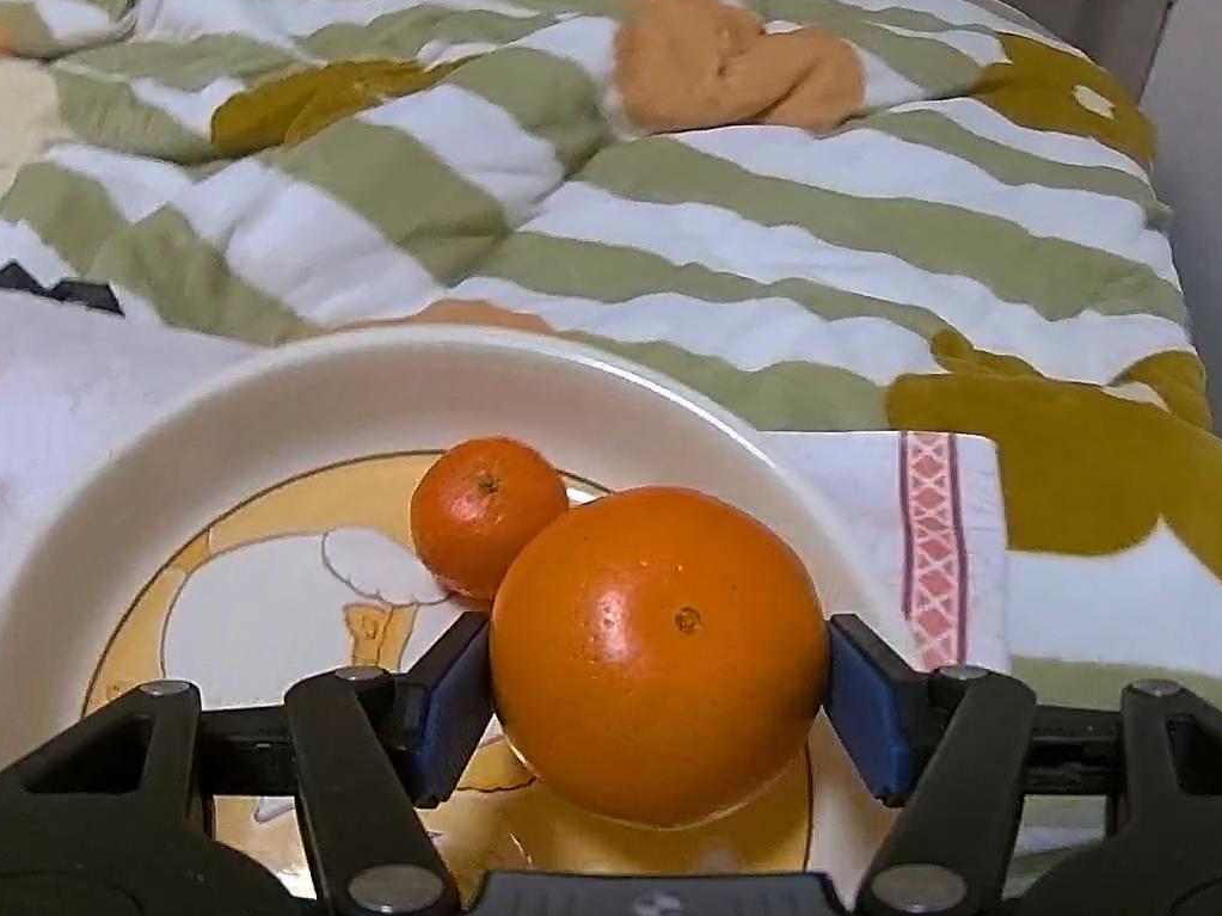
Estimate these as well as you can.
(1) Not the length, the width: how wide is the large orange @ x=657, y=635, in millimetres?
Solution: Somewhere near 49 mm.
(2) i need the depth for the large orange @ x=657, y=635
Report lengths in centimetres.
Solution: That's 11.7 cm.
